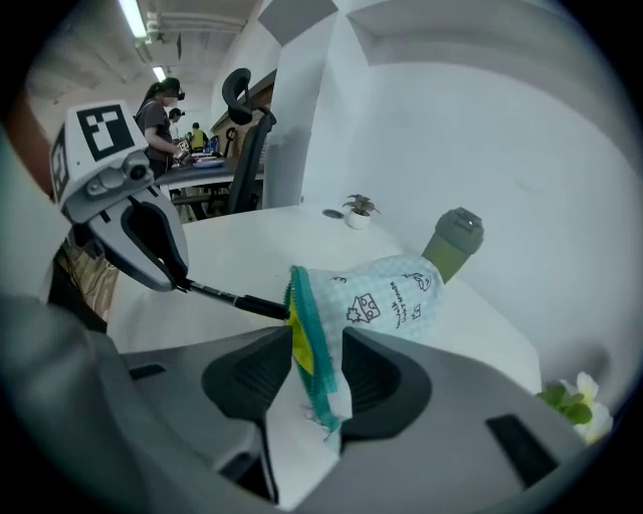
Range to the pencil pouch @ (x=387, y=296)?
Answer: Approx. 5.2 inches
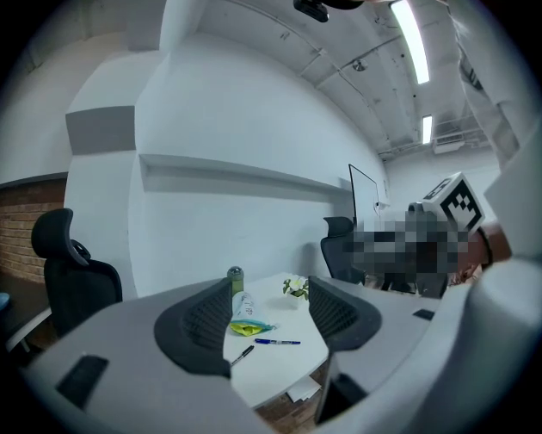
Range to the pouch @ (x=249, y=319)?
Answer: Approx. 14.5 inches
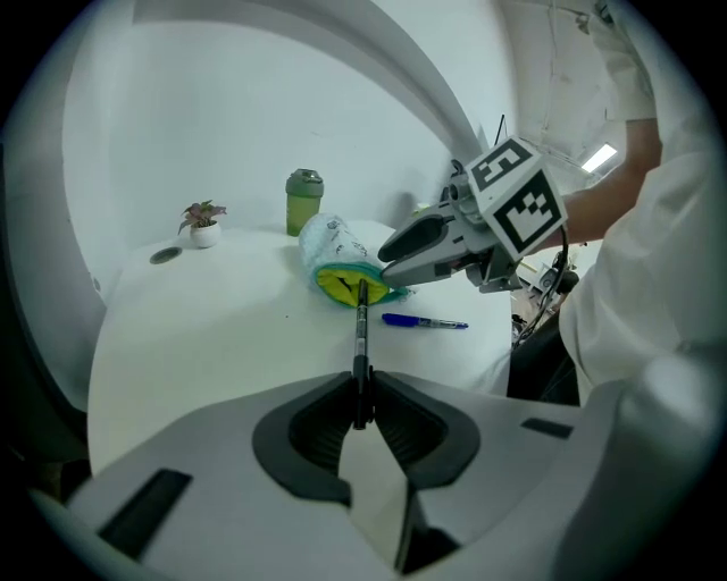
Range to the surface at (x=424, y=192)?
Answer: Approx. 41.3 inches
